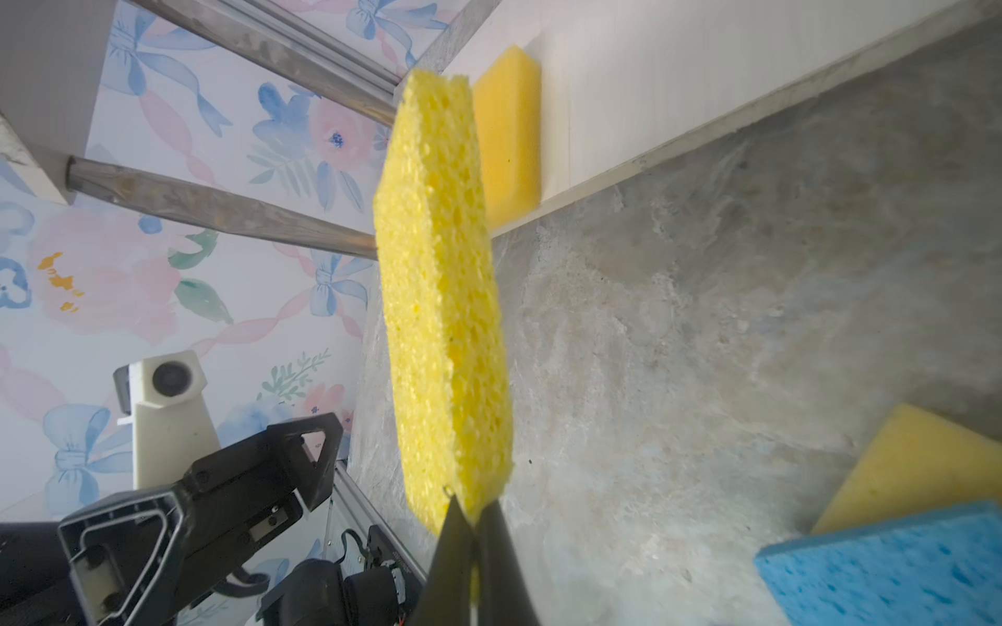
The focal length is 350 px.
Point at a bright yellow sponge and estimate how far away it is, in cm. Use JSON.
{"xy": [433, 240], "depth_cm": 8.2}
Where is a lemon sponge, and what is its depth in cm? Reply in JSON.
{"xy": [506, 89], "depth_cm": 24.6}
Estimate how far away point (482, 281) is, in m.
0.084
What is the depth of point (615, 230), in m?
0.269
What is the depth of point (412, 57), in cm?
65.9
